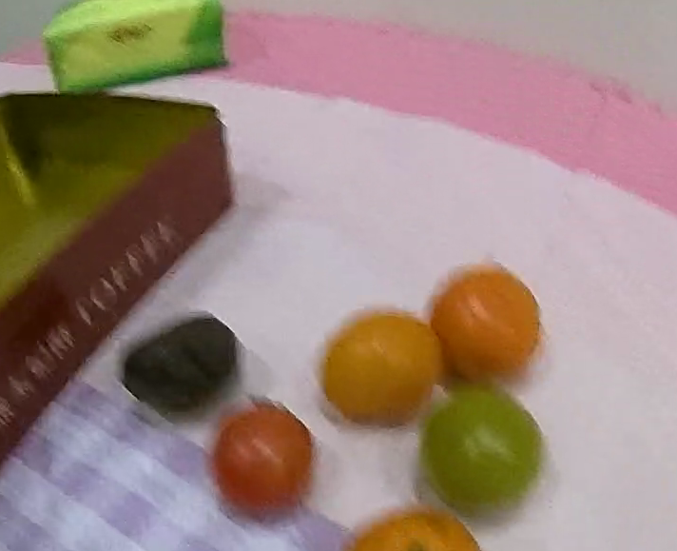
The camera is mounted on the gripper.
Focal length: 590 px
Query: Less than 0.69 m from the camera: is that where pixel x=551, y=49 is?
Result: yes
Query: how much deeper in the frame is pixel x=630, y=309 than pixel x=549, y=502
(in metres)
Result: 0.065 m
Query: Distance of pixel x=29, y=292 relative to pixel x=373, y=139? (in metres)
Result: 0.213 m
Query: How much farther from the camera is pixel x=540, y=284 than pixel x=15, y=348? (in metres)
Result: 0.071 m
Query: Quick one: how much further out is pixel x=373, y=139 than pixel x=29, y=292? (in metres)
Result: 0.159 m
